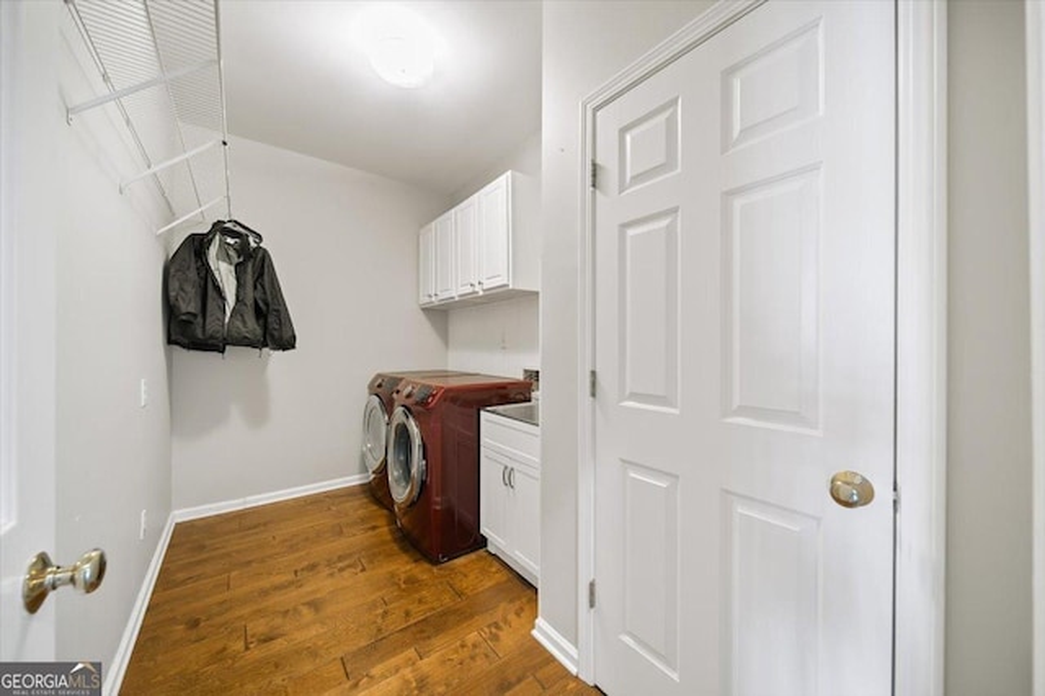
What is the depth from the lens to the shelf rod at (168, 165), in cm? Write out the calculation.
Opposite edges: (119, 187), (223, 139)
Physical span parallel to the image plane ≈ 41.1 cm
Apparent span = √((223 - 119)² + (187 - 139)²) = 115 px
Focal length ≈ 380 px
Distance from the camera = focal length · physical span / apparent span = 380 · 41.1 / 115 = 135.8 cm
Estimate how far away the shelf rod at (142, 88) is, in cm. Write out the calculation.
Opposite edges: (67, 114), (216, 59)
Physical span parallel to the image plane ≈ 39.0 cm
Apparent span = √((216 - 67)² + (114 - 59)²) = 159 px
Distance from the camera = focal length · physical span / apparent span = 380 · 39.0 / 159 = 93.2 cm
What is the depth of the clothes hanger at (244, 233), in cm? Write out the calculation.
Opposite edges: (223, 224), (263, 240)
Physical span parallel to the image plane ≈ 29.0 cm
Apparent span = √((263 - 223)² + (240 - 224)²) = 43 px
Distance from the camera = focal length · physical span / apparent span = 380 · 29.0 / 43 = 256.3 cm
